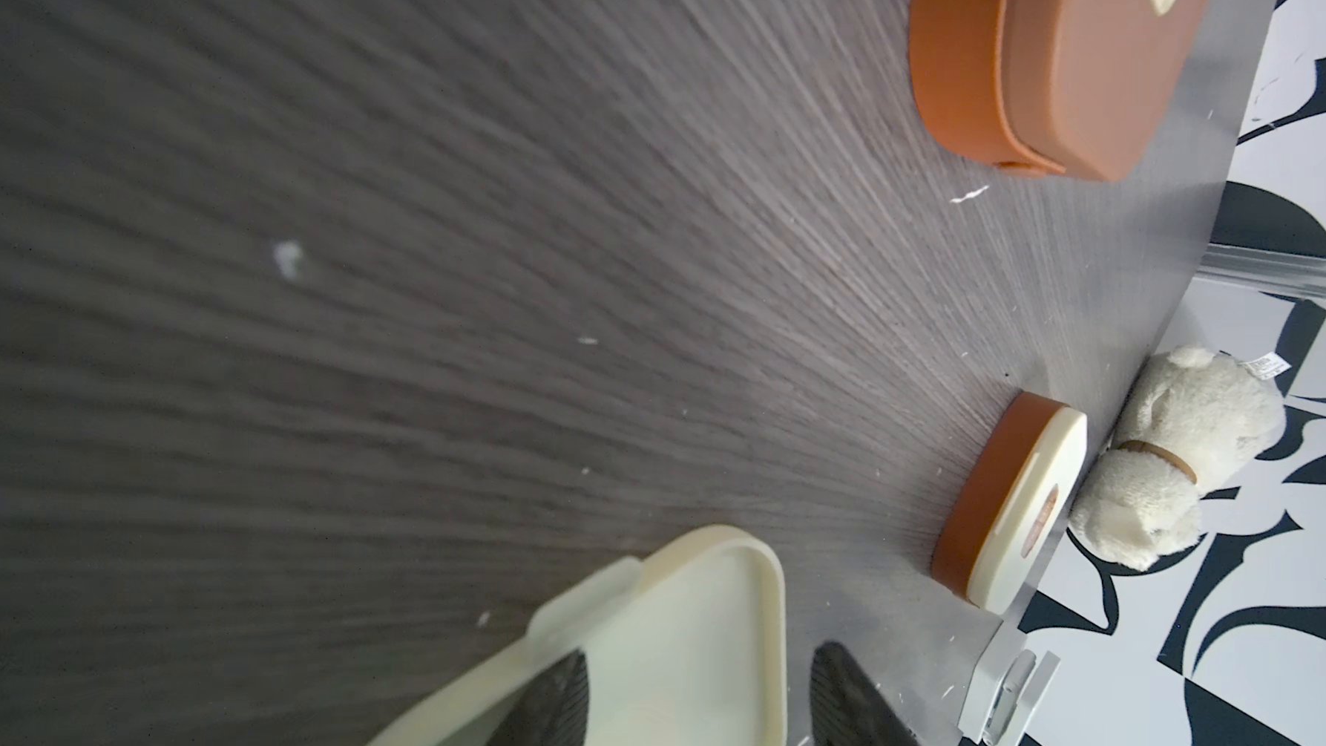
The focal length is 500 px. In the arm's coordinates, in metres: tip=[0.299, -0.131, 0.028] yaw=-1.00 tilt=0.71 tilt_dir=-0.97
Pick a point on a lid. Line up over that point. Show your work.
Lid: at (672, 620)
Going straight down, the gripper lands at: (638, 621)
Offset right in the image: about 0.009 m
Offset up in the image: about -0.006 m
Image right, in the arm's axes = (cos(yaw), sin(yaw)) = (cos(-1.00), sin(-1.00)) = (0.540, -0.841)
Image up, in the arm's axes = (-sin(yaw), cos(yaw)) = (0.841, 0.540)
Move = offset right * image right + offset up * image up = 0.009 * (0.540, -0.841) + (-0.006) * (0.841, 0.540) = (0.000, -0.011) m
Goal = tip + move = (0.299, -0.131) + (0.000, -0.011) = (0.299, -0.142) m
Length of the move = sqrt(0.000^2 + (-0.011)^2) = 0.011 m
Lined up before moving (within 0.02 m)? 0.011 < 0.02, so yes
